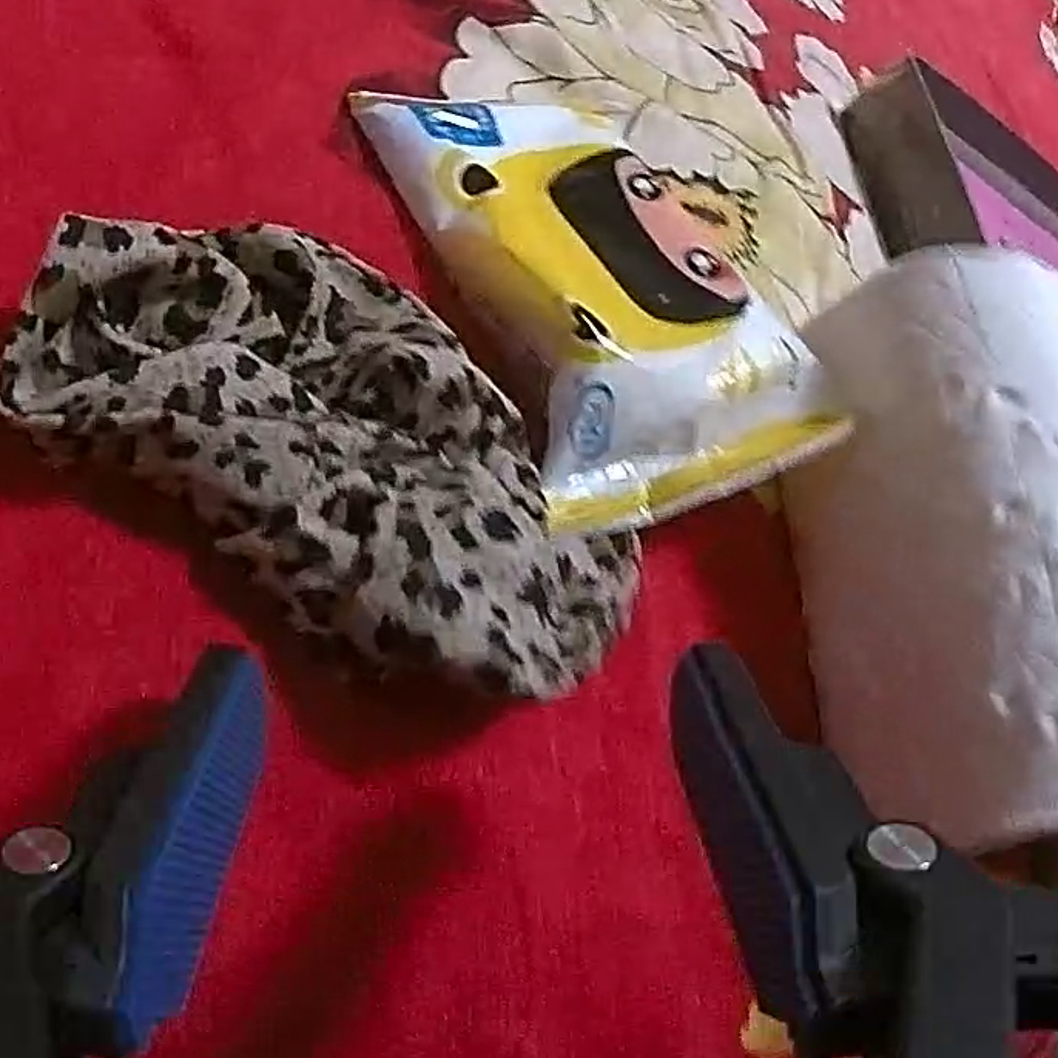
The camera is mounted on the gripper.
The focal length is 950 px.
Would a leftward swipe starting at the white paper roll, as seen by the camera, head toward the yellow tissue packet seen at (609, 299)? yes
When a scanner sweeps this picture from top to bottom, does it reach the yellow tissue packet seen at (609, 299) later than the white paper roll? no
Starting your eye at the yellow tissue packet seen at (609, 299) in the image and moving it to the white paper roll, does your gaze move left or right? right
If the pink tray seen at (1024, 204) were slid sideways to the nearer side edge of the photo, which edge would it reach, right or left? right
